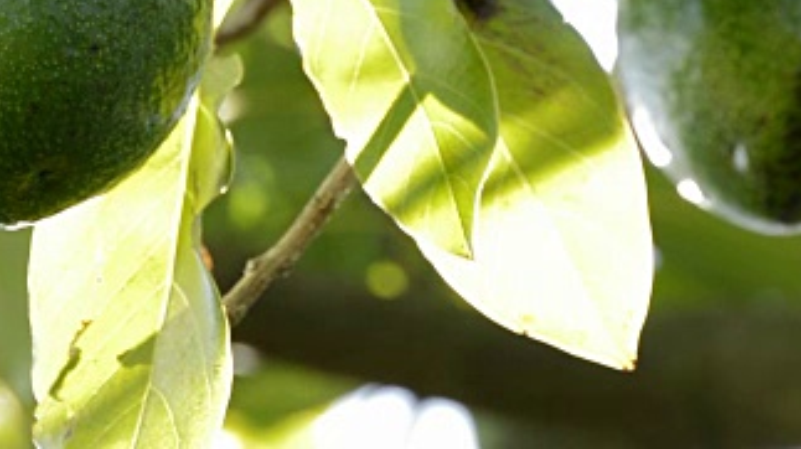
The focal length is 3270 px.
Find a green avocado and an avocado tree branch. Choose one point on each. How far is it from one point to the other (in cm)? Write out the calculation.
Green avocado: at (35, 43), depth: about 74.5 cm
Avocado tree branch: at (291, 241), depth: about 81.7 cm
Difference across the image: about 7.5 cm
Depth difference = 81.7 - 74.5 = 7.2 cm
Distance = sqrt(difference across the image^2 + depth difference^2) = sqrt(7.5^2 + 7.2^2) = 10.4 cm
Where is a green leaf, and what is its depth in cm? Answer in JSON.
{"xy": [551, 177], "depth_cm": 84.3}
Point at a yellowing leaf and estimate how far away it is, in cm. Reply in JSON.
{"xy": [395, 70], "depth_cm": 79.8}
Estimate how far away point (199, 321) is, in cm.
80.0
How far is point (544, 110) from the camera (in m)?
0.842
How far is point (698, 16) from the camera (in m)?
0.948
